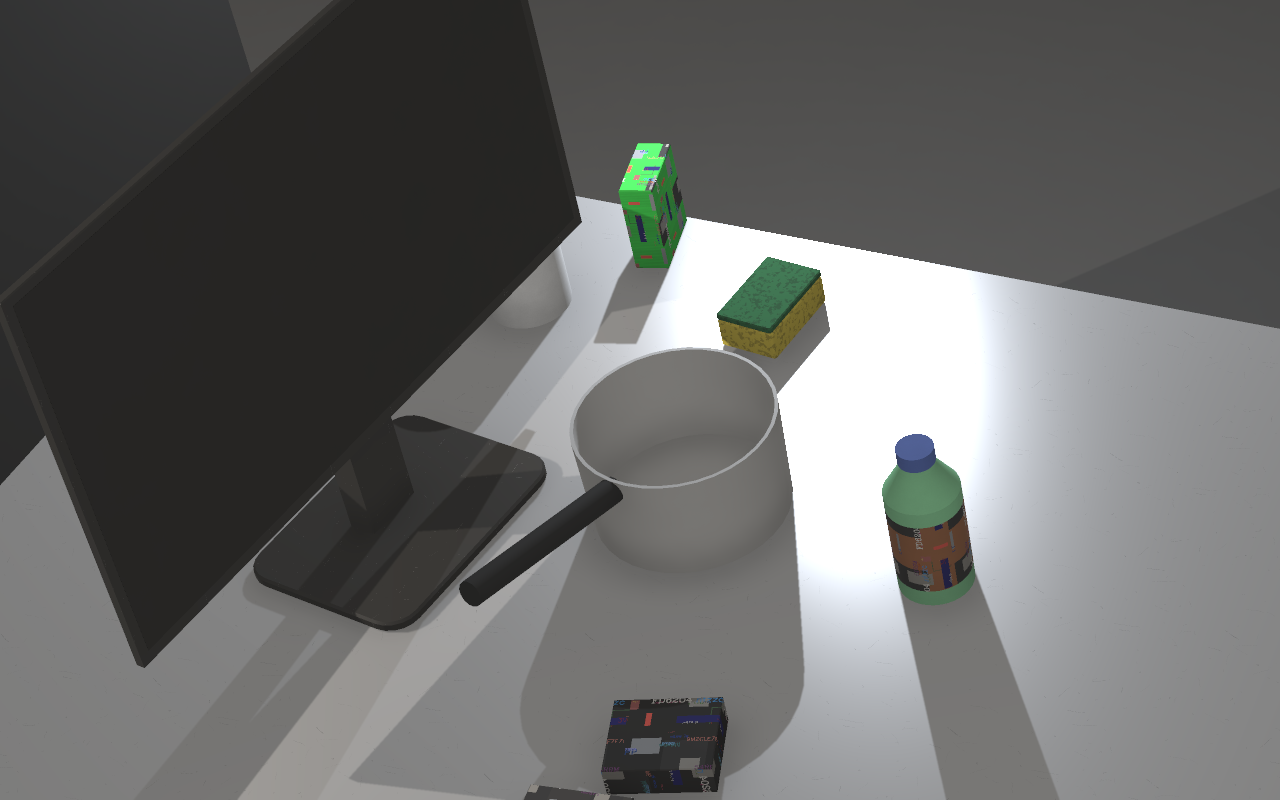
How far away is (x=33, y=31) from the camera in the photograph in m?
2.87

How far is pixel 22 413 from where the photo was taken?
2953 millimetres

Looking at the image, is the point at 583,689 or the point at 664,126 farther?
the point at 664,126

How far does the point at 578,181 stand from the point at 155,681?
157.4cm

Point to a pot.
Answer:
[663, 444]

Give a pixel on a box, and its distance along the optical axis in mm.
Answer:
(652, 205), 2873 mm

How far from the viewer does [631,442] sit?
2719 millimetres

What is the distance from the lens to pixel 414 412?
2831 millimetres

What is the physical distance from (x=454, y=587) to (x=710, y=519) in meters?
0.23

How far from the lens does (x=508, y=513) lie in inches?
106.15

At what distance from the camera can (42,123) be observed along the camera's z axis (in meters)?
2.90

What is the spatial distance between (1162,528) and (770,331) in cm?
40.2

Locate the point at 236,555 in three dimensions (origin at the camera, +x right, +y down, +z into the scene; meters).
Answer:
(-0.314, 0.121, 2.546)

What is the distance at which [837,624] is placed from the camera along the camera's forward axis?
254.1 centimetres

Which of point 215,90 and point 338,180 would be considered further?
point 215,90

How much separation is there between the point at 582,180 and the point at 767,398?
1478 millimetres

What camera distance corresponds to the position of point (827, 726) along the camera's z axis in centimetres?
246.1

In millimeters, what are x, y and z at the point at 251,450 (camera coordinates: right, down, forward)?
(-300, 39, 2527)

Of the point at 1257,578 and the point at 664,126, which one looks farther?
the point at 664,126
